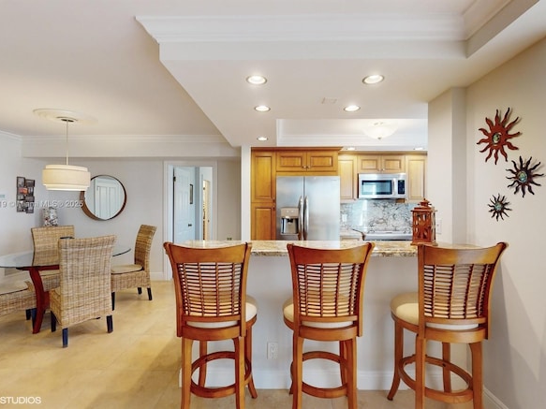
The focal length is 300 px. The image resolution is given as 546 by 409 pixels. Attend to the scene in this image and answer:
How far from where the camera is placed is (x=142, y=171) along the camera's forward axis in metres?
4.92

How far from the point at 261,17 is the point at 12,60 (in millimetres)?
1869

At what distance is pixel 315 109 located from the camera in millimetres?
2513

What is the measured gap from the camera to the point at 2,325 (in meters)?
3.01

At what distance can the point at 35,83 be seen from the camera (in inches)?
97.5

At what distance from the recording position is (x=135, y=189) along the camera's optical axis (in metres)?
4.92

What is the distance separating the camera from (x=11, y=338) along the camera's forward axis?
2.73 meters

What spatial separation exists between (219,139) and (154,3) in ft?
9.70

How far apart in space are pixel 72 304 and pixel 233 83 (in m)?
2.36

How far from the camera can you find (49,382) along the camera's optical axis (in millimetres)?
2084

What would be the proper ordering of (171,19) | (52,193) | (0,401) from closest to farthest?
(171,19), (0,401), (52,193)

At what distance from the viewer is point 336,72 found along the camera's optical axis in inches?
72.3

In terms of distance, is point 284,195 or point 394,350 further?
point 284,195

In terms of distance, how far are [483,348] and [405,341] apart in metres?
0.45

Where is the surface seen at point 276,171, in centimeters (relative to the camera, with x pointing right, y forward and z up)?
(5, 417, 46)

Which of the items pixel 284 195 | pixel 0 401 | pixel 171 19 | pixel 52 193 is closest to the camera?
pixel 171 19

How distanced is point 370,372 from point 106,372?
1941mm

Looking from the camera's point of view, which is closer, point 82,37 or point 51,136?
point 82,37

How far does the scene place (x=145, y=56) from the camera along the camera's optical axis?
2041mm

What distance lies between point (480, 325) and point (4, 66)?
3536mm

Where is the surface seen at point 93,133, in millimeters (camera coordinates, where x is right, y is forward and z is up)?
(-2603, 4235, 1029)

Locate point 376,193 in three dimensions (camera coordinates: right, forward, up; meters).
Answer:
(1.58, 4.62, 0.17)
